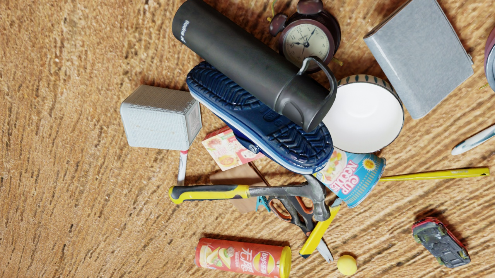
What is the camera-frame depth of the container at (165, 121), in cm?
62.8
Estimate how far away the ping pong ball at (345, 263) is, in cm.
73.4
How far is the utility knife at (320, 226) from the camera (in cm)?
69.7
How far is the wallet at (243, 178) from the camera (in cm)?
71.4
